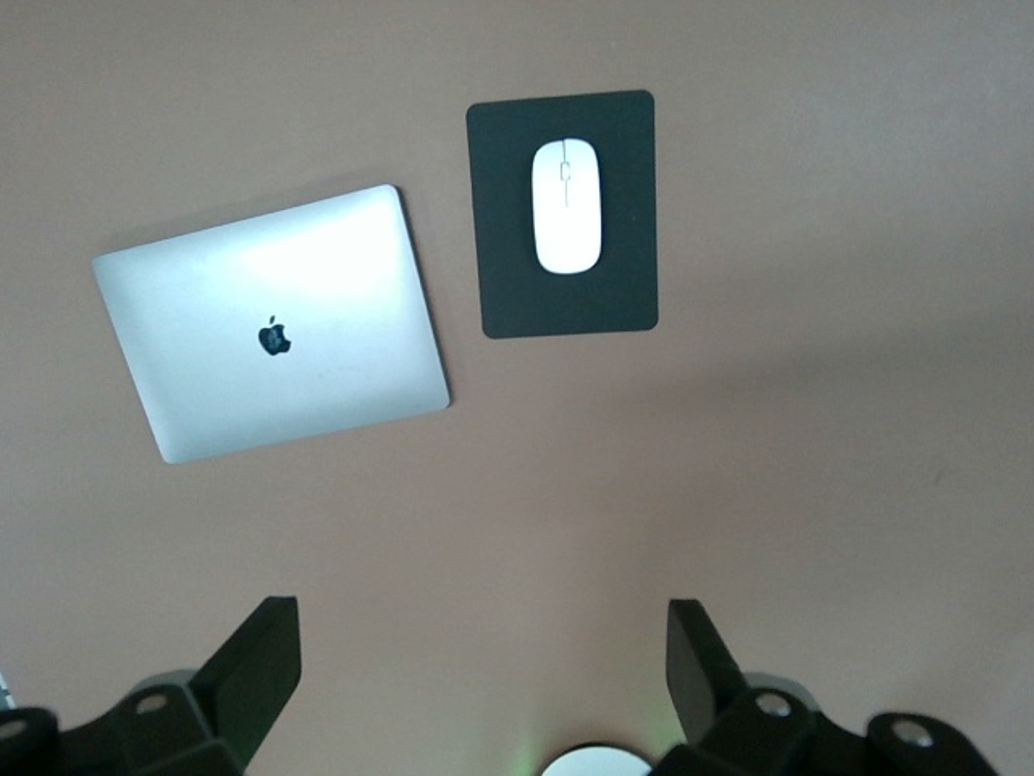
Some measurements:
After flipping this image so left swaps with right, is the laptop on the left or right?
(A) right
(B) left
A
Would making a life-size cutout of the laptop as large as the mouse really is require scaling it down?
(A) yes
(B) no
A
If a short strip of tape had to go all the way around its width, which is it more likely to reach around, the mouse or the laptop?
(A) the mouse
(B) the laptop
A
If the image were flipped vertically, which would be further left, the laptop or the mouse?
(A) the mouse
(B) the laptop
B
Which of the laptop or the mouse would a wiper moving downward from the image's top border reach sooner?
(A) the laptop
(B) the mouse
B
